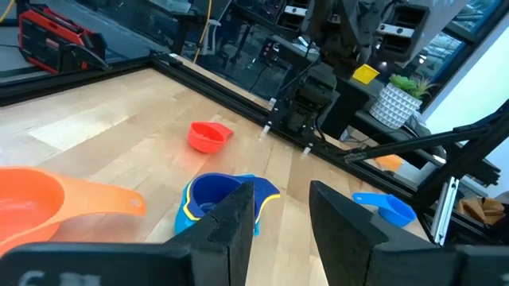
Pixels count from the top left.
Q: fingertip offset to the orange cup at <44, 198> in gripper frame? Should be 8 inches to the left, 3 inches down and 4 inches forward.
